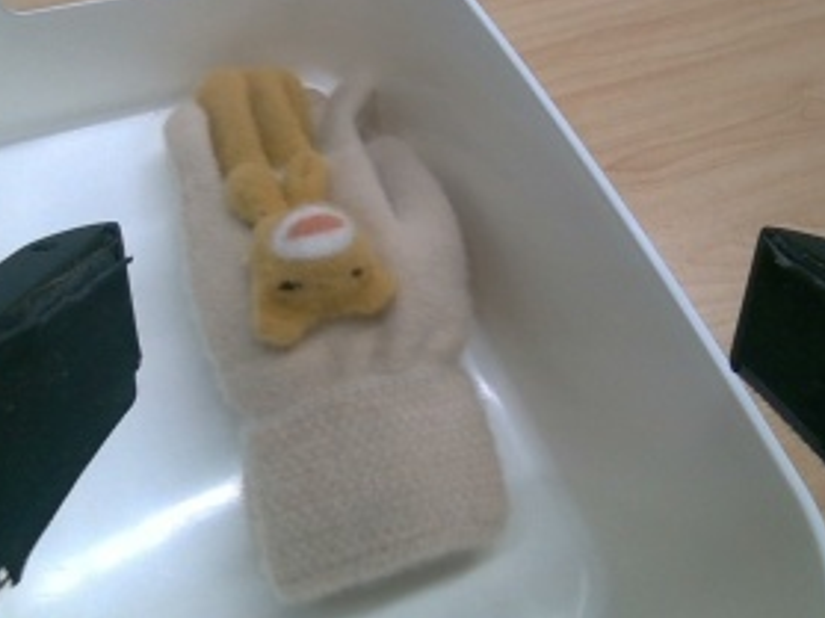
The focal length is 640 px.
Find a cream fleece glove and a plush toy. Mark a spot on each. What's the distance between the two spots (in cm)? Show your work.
Cream fleece glove: at (374, 471), depth: about 17.4 cm
Plush toy: at (317, 270), depth: about 17.9 cm
Offset across the image: about 5.7 cm
Depth offset = 17.9 - 17.4 = 0.5 cm
Total distance = sqrt(offset across the image^2 + depth offset^2) = sqrt(5.7^2 + 0.5^2) = 5.7 cm
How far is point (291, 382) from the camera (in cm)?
18.0
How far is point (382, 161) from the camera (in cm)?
23.9
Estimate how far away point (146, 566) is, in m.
0.194
